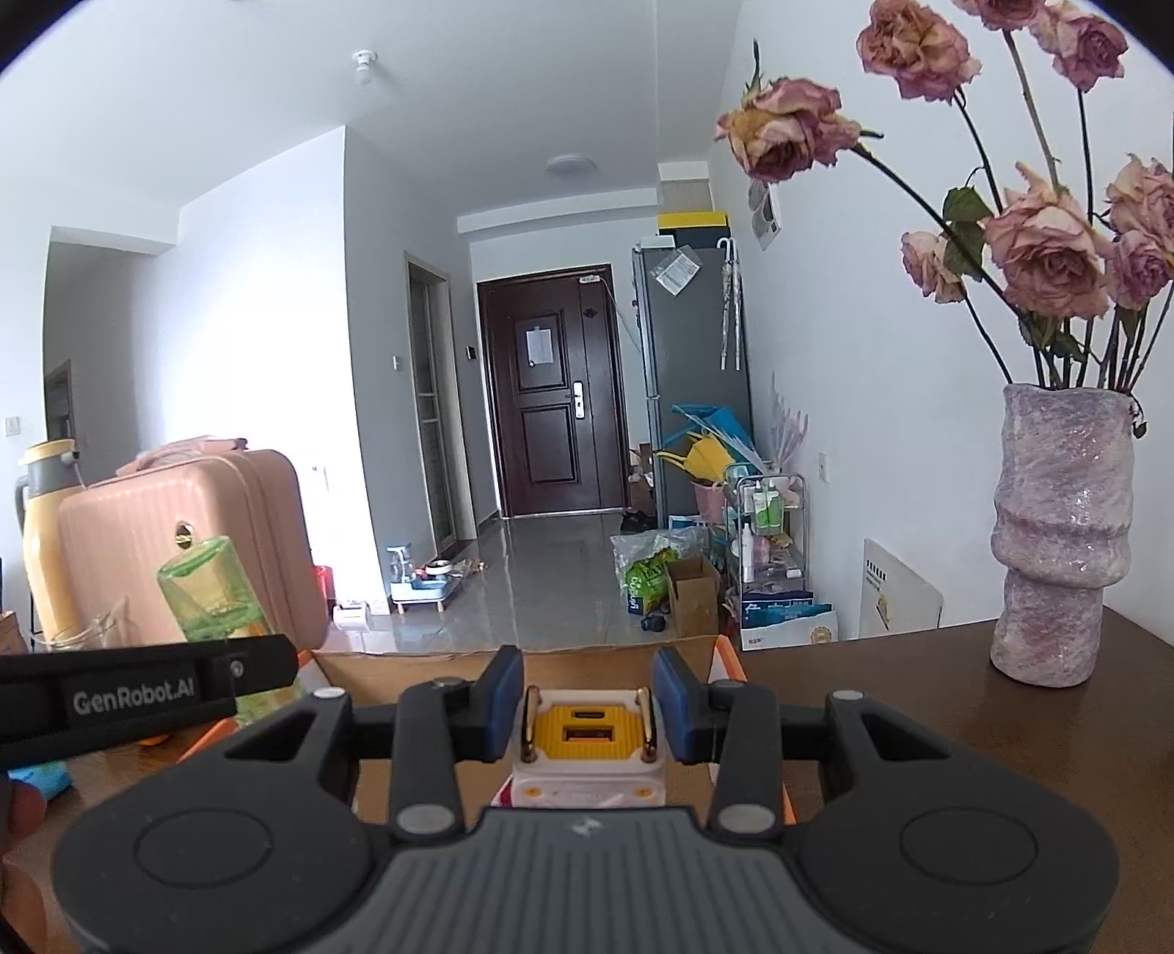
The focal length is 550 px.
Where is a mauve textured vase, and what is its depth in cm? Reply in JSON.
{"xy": [1057, 564], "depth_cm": 29.1}
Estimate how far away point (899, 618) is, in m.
1.065
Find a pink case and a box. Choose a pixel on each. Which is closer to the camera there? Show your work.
Pink case: at (238, 494), depth ~ 39.3 cm
Box: at (695, 584), depth ~ 211.4 cm
Depths: 39.3 < 211.4
Answer: pink case
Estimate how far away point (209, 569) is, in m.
0.146
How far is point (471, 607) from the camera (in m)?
2.858
